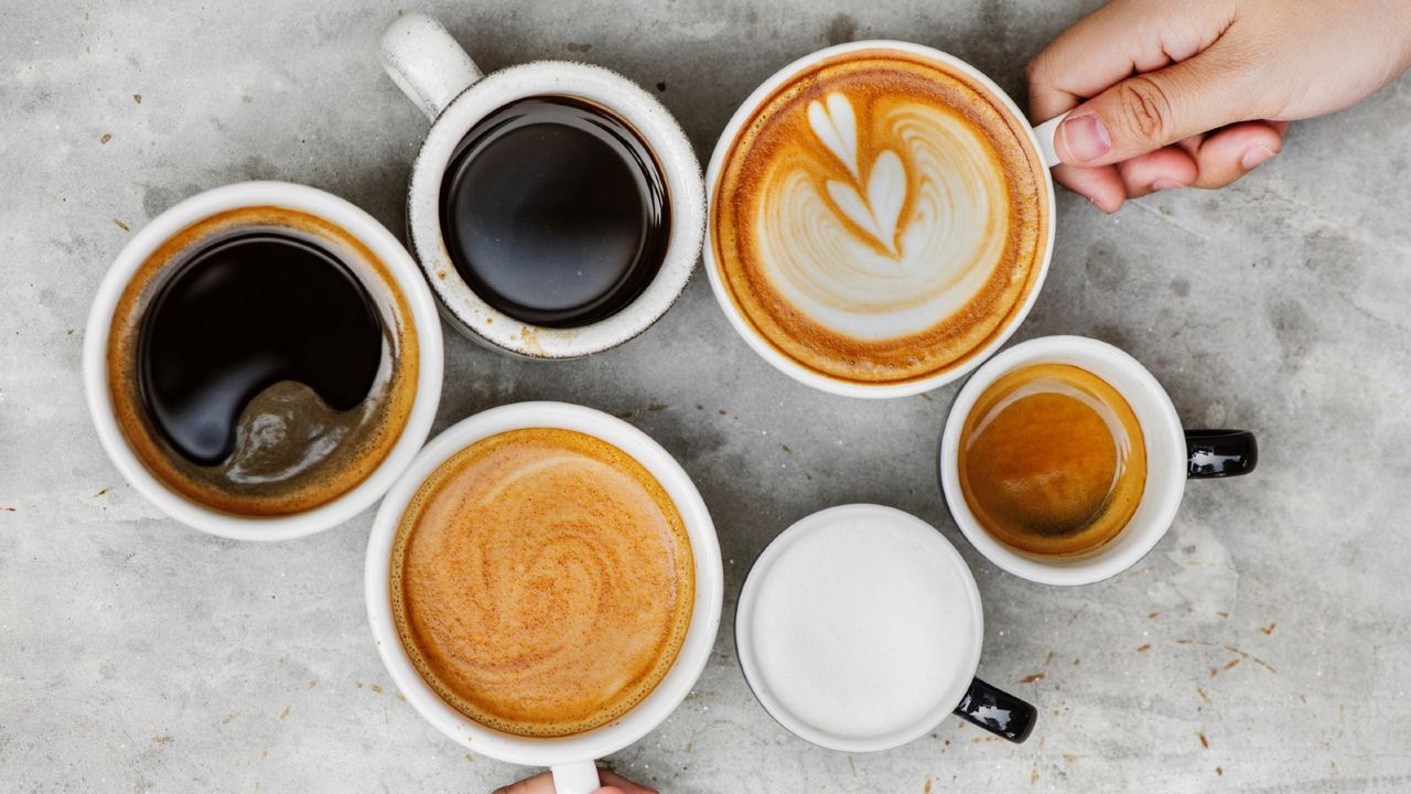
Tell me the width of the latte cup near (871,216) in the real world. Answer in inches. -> 3.9 inches.
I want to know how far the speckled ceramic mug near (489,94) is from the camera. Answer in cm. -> 31.7 centimeters.
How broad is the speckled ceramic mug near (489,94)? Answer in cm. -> 7.3 centimeters.
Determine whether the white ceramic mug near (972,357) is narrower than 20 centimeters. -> Yep.
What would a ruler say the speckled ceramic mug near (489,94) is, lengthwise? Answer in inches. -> 4.0 inches.
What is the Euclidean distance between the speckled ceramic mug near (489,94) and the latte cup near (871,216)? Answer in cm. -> 11.2 centimeters.
